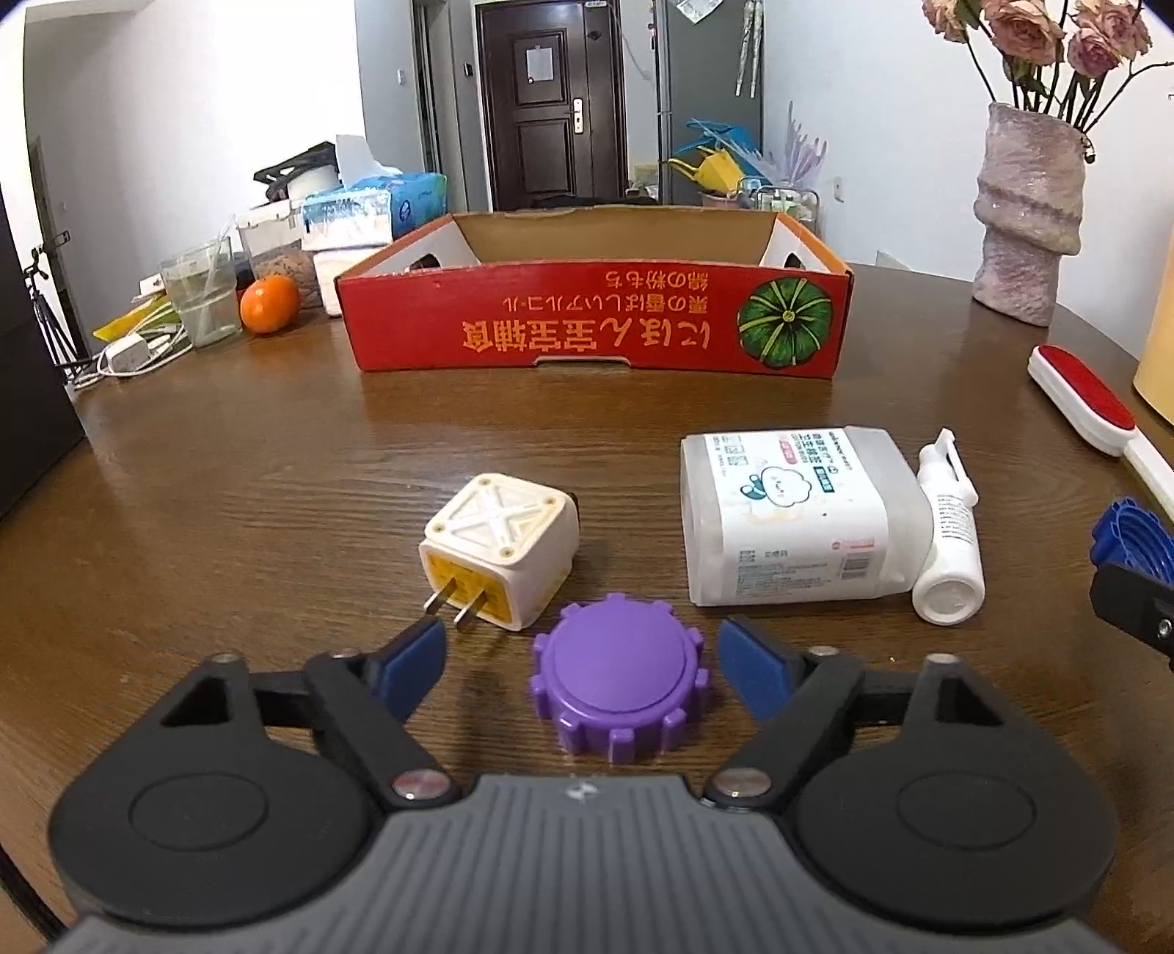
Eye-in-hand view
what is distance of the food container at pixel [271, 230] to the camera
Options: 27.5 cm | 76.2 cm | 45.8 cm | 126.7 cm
45.8 cm
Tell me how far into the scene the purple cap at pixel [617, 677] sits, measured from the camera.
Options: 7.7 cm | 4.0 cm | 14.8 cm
14.8 cm
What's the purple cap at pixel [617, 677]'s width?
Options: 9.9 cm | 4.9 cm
4.9 cm
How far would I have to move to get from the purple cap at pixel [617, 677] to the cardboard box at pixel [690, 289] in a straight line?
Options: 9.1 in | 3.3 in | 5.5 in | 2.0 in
9.1 in
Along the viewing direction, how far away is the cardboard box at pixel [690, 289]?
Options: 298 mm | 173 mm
298 mm
